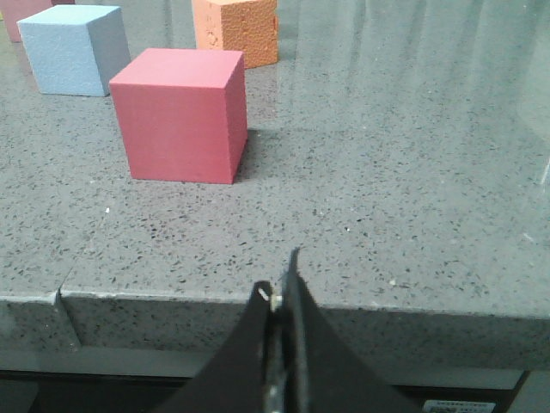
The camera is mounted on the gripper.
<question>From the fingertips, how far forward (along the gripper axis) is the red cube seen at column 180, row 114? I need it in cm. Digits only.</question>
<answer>13.1</answer>
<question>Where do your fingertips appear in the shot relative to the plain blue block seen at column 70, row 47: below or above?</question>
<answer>below</answer>
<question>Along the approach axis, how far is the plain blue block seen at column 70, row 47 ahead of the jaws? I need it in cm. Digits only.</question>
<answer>26.2</answer>
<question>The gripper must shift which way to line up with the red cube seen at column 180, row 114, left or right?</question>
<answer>left</answer>
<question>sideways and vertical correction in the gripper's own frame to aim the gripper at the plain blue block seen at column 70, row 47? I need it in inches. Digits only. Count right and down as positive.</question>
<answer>-6.5, -2.5</answer>
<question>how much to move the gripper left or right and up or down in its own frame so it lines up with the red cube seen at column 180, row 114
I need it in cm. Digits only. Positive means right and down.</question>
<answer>-5.3, -3.2</answer>
